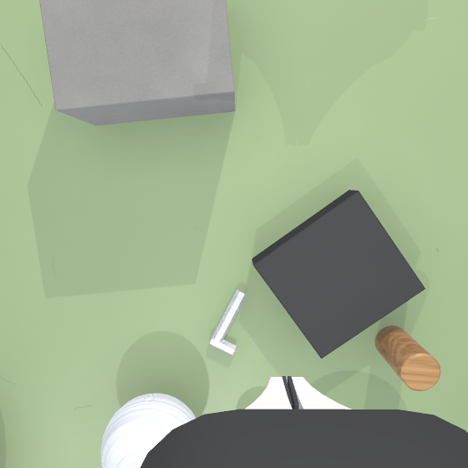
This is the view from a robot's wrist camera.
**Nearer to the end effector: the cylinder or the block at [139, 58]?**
the cylinder

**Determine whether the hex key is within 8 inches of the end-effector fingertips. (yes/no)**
yes

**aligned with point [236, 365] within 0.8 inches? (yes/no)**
no

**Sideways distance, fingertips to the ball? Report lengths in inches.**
left 2.7 inches

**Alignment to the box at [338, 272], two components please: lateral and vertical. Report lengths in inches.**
right 1.5 inches, then up 1.0 inches

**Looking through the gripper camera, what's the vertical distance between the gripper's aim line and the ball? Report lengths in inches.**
down 2.1 inches

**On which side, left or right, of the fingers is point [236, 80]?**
left

